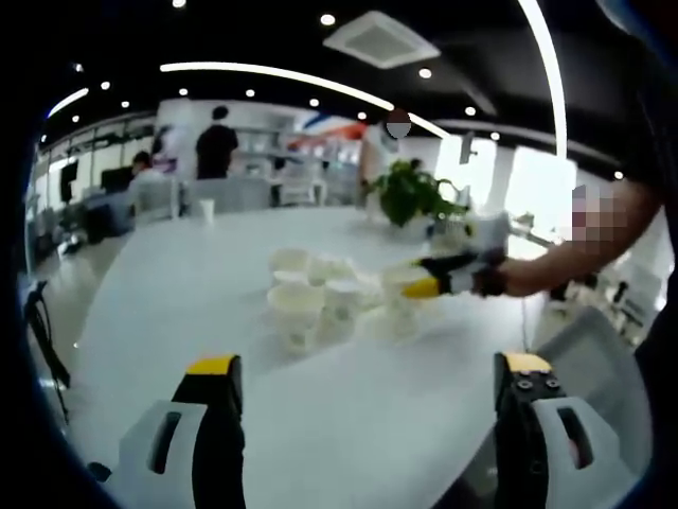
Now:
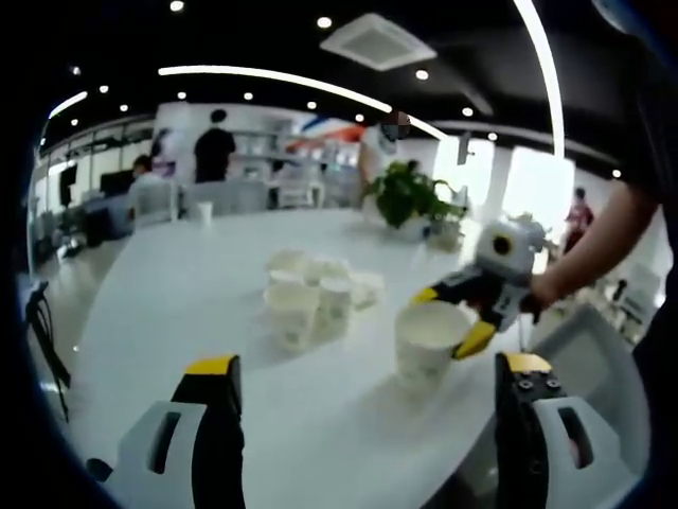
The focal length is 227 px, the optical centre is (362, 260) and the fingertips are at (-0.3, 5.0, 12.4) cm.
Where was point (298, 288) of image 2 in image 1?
[302, 288]
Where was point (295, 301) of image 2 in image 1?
[299, 302]
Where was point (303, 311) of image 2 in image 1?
[308, 312]
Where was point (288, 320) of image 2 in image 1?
[293, 321]
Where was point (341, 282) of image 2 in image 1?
[346, 282]
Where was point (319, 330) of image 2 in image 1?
[325, 331]
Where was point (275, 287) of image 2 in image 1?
[279, 287]
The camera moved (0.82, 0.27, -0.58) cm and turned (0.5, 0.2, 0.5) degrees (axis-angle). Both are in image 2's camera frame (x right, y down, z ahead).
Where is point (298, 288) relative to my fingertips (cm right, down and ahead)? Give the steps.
Same point in image 1: (302, 288)
Lens distortion: small
With the camera's turn undone = (302, 288) rotated by (-0.5, -0.2, -0.5) degrees = (301, 291)
Parallax in x = 301 - 298 = 3 px, too small to triangulate
Depth: about 31.0 cm
Right of the camera: about -9.0 cm
Down from the camera: about 4.0 cm
From the fingertips = (right, down, depth) - fingertips = (-9.0, 4.0, 31.0) - (-0.3, 5.0, 12.4) = (-8.7, -1.0, 18.6) cm
Between the fingers? no
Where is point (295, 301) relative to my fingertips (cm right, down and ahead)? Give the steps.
Same point in image 1: (299, 302)
Lens distortion: small
With the camera's turn undone = (299, 302) rotated by (-0.5, -0.2, -0.5) degrees = (298, 305)
Parallax in y = 305 - 301 = 4 px, too small to triangulate
Depth: about 28.2 cm
Right of the camera: about -8.7 cm
Down from the camera: about 5.3 cm
From the fingertips = (right, down, depth) - fingertips = (-8.7, 5.3, 28.2) - (-0.3, 5.0, 12.4) = (-8.4, 0.3, 15.8) cm
Between the fingers? no
